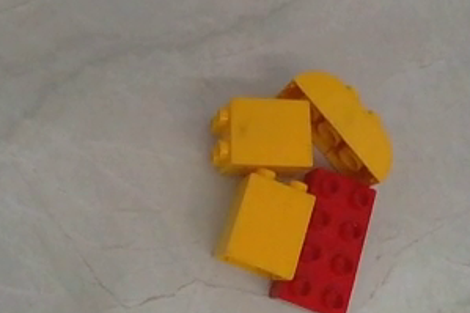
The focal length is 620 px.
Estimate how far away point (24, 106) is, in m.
0.301
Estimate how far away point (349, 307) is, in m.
0.296
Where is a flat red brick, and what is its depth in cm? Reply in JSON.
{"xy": [327, 246], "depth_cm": 28.3}
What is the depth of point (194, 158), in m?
0.307
